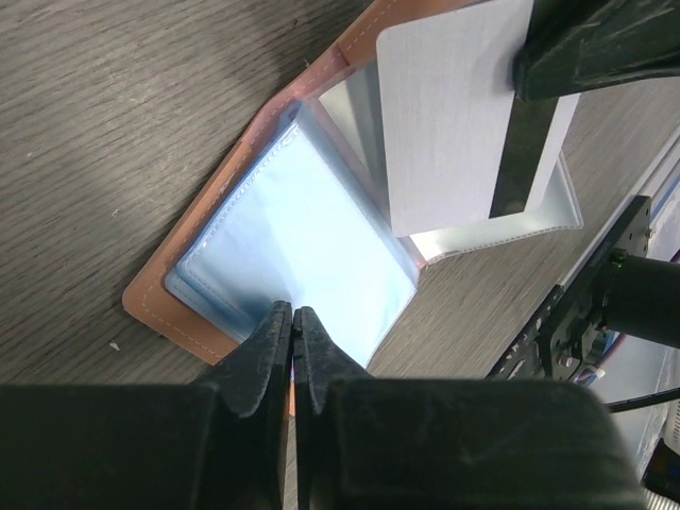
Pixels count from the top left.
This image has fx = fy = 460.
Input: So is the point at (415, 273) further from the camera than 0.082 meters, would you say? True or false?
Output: true
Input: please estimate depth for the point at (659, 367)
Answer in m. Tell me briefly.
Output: Somewhere near 0.665 meters.
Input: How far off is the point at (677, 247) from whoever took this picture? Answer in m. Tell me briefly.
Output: Approximately 0.583 meters.
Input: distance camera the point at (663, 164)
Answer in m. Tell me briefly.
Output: About 0.470 meters.
